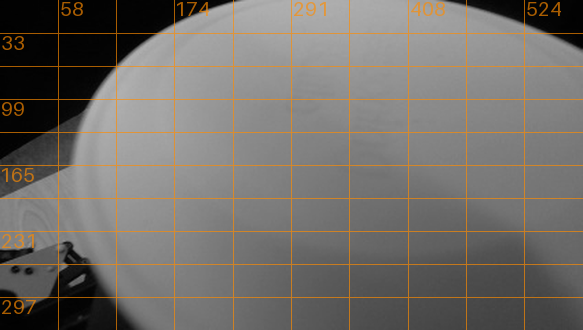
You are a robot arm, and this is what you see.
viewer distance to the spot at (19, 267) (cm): 26
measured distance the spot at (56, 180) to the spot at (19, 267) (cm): 18
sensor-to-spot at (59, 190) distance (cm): 40
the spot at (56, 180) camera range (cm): 41
